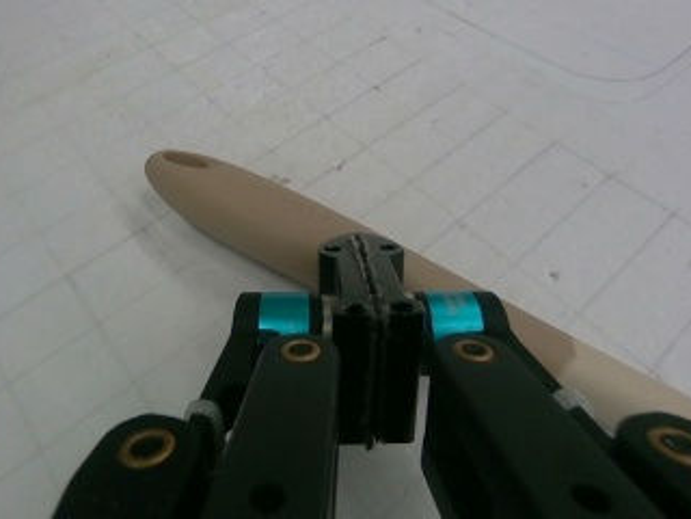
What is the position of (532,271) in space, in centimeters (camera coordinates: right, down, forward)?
(5.0, 0.3, 13.0)

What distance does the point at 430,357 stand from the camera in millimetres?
71

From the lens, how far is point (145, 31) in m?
0.186

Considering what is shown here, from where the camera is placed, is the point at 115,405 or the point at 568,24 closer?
the point at 115,405

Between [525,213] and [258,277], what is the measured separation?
0.079 m

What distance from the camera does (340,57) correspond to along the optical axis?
178 millimetres

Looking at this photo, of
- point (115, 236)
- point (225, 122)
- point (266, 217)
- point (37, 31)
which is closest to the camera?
point (266, 217)

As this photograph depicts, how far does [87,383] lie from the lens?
0.108 metres

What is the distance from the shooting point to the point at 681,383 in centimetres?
11.5

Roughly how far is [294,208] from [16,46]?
6.34 inches

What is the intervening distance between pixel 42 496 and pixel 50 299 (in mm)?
49

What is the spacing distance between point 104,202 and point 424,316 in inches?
4.31

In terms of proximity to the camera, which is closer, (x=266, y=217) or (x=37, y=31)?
(x=266, y=217)

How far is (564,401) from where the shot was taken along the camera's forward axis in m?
0.067

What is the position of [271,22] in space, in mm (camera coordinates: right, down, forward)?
(-31, -97, 190)

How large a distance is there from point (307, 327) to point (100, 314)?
6.9 centimetres

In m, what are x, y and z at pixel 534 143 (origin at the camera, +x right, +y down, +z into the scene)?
(0.061, -0.037, 0.156)

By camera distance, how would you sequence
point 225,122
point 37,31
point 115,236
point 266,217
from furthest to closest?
point 37,31, point 225,122, point 115,236, point 266,217

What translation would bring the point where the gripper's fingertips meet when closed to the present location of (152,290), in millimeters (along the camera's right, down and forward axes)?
(-52, 2, 10)

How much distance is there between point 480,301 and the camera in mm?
82

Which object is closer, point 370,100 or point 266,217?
point 266,217

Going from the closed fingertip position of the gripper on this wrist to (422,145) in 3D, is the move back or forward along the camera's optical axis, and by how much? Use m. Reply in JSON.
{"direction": "forward", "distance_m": 0.041}

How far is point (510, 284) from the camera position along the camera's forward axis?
128 millimetres

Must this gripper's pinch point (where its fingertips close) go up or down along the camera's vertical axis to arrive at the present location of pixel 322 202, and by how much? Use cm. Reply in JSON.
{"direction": "up", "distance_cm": 2.3}

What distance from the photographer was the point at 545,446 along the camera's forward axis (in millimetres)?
52

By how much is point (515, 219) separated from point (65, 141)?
14.6 centimetres

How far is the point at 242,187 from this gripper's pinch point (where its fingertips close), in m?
0.035
